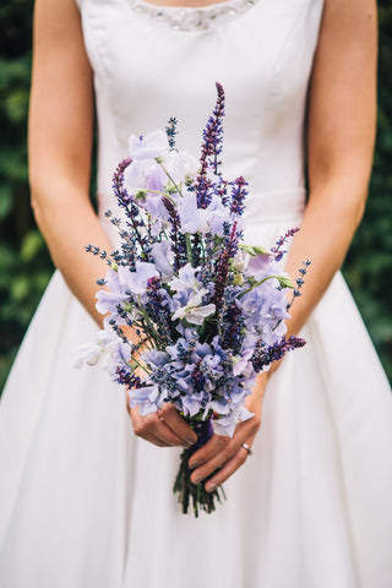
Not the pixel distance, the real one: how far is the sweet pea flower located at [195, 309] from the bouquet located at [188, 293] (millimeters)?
23mm

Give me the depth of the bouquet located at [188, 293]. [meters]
0.943m

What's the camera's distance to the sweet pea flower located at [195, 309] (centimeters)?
92.9cm

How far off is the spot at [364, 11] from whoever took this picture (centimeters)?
126.3cm

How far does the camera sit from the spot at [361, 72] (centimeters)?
126.9cm

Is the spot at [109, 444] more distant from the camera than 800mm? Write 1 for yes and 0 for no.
1

